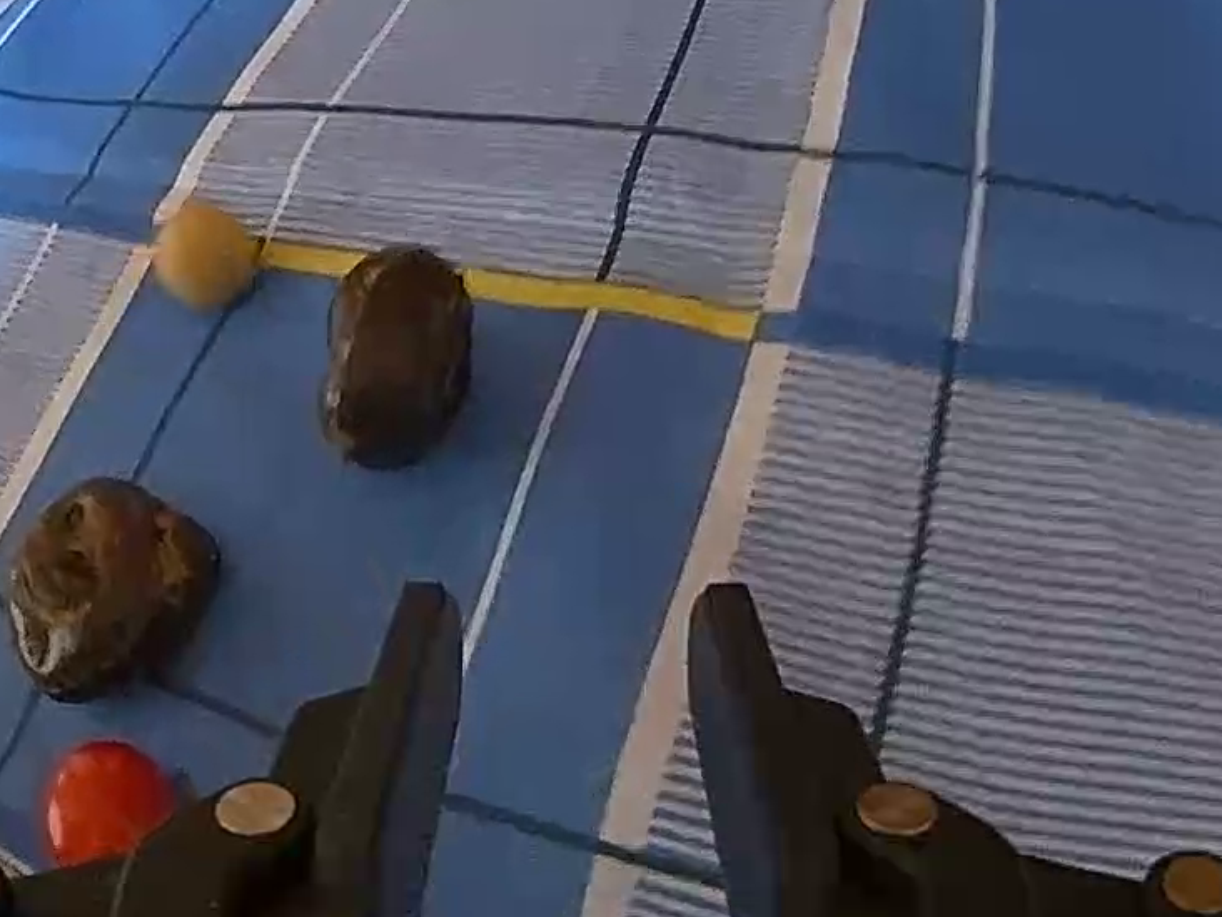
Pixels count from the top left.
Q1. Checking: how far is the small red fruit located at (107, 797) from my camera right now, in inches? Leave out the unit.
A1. 6.4

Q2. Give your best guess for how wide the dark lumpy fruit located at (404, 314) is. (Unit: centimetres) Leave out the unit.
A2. 2.7

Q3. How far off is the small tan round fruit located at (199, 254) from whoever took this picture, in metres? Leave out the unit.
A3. 0.245

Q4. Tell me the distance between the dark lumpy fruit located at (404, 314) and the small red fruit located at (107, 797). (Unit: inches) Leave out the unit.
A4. 4.2

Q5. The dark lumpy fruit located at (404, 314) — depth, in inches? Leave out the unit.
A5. 7.4

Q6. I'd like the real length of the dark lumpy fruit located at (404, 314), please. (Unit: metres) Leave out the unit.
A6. 0.042

